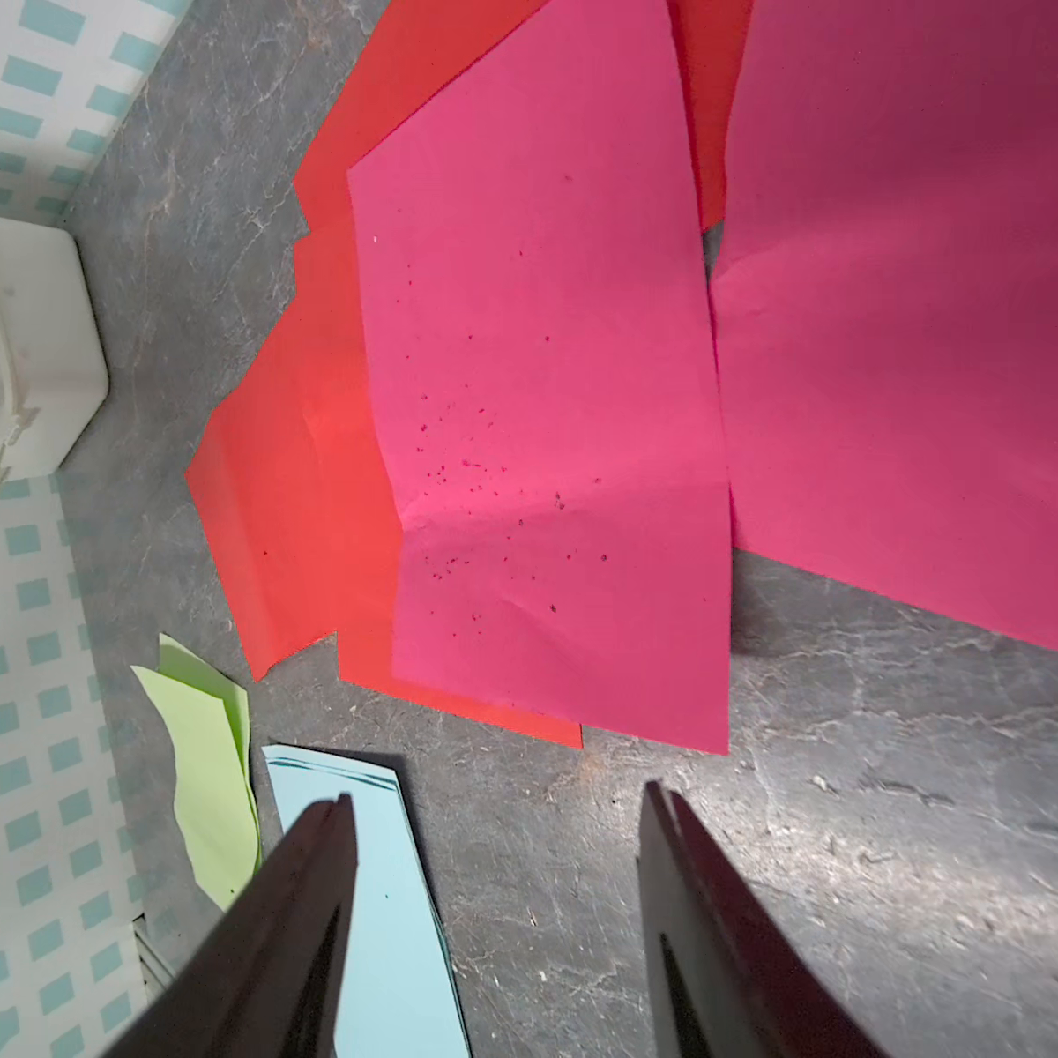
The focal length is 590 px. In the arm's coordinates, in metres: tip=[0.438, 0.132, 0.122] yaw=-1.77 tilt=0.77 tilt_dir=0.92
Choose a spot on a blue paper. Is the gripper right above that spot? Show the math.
Blue paper: at (397, 1019)
Spot straight below the gripper: (722, 659)
Offset right in the image ~ -0.174 m
Offset up in the image ~ -0.254 m
Image right, in the arm's axes = (cos(yaw), sin(yaw)) = (cos(-1.77), sin(-1.77)) = (-0.198, -0.980)
Image up, in the arm's axes = (-sin(yaw), cos(yaw)) = (0.980, -0.198)
Move = offset right * image right + offset up * image up = -0.174 * (-0.198, -0.980) + (-0.254) * (0.980, -0.198) = (-0.214, 0.221) m
New position = tip + move = (0.438, 0.132) + (-0.214, 0.221) = (0.224, 0.353) m
Length of the move = sqrt((-0.214)**2 + 0.221**2) = 0.308 m
Lined up (within 0.02 m)? 0.308 >= 0.02, so no
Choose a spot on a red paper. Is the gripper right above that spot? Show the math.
Red paper: at (526, 218)
Spot straight below the gripper: (722, 659)
Offset right in the image ~ -0.073 m
Offset up in the image ~ 0.126 m
Image right, in the arm's axes = (cos(yaw), sin(yaw)) = (cos(-1.77), sin(-1.77)) = (-0.198, -0.980)
Image up, in the arm's axes = (-sin(yaw), cos(yaw)) = (0.980, -0.198)
Move = offset right * image right + offset up * image up = -0.073 * (-0.198, -0.980) + 0.126 * (0.980, -0.198) = (0.138, 0.047) m
New position = tip + move = (0.438, 0.132) + (0.138, 0.047) = (0.576, 0.179) m
Length of the move = sqrt(0.138**2 + 0.047**2) = 0.146 m
Lined up (within 0.02 m)? 0.146 >= 0.02, so no
